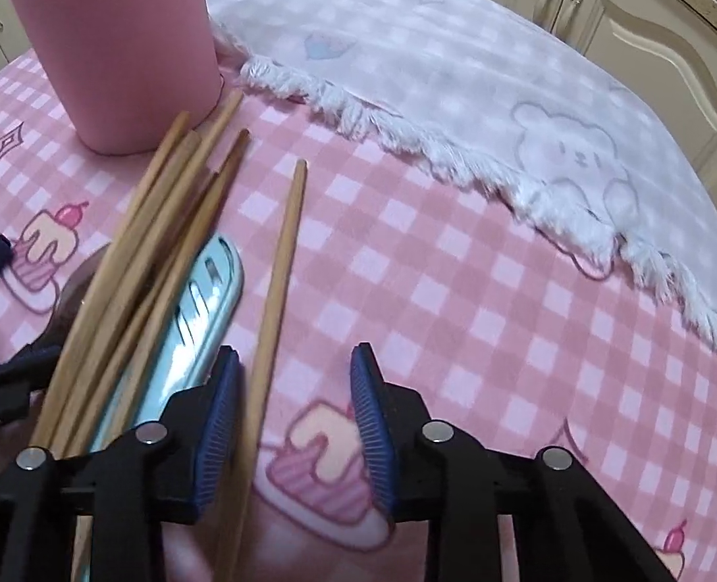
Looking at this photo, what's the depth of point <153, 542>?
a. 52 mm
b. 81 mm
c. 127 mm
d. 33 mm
a. 52 mm
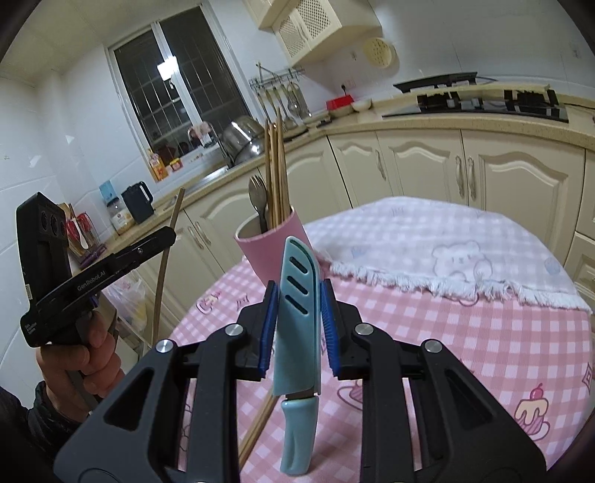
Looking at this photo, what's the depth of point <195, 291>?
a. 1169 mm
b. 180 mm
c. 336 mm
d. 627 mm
a. 1169 mm
